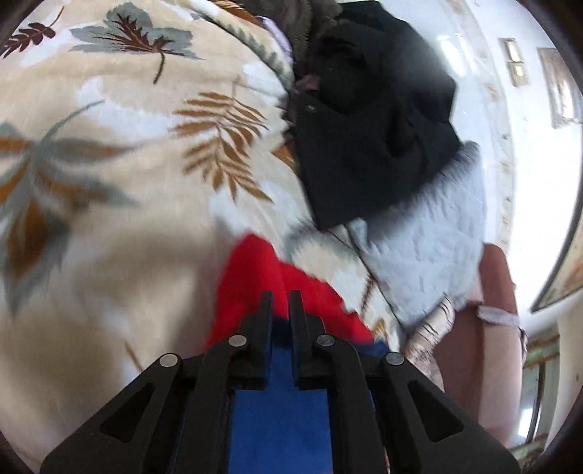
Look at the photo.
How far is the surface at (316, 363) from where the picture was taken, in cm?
The camera is separated from the surface at (316, 363) by 7 centimeters.

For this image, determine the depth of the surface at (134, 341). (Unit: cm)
The surface at (134, 341) lies at roughly 10 centimeters from the camera.

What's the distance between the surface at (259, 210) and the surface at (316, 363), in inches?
The vector from the surface at (259, 210) to the surface at (316, 363) has a length of 7 inches.

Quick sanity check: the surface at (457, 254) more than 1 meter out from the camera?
No.

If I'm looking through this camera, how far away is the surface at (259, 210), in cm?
The camera sees the surface at (259, 210) at a depth of 23 centimeters.

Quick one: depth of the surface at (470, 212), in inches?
From where the picture was taken, the surface at (470, 212) is about 14 inches away.

